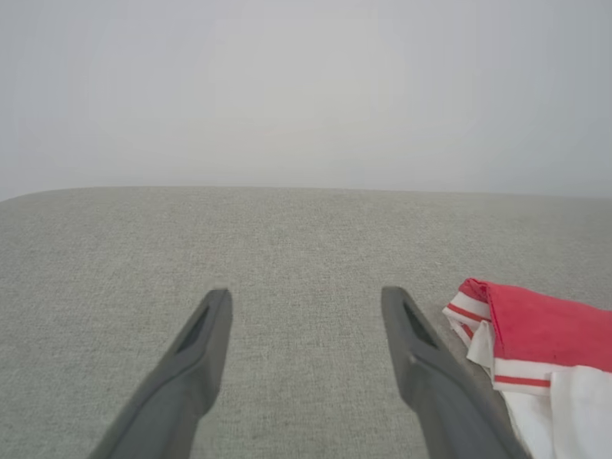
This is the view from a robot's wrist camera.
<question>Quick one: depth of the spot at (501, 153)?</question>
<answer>About 63.8 cm</answer>
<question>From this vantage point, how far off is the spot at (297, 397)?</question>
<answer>About 20.8 cm</answer>
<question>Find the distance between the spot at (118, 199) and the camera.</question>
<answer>About 41.5 cm</answer>
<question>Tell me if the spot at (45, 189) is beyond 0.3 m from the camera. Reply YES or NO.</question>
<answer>YES</answer>
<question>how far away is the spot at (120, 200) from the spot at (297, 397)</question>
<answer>About 31.4 cm</answer>
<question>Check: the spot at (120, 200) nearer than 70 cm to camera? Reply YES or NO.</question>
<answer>YES</answer>
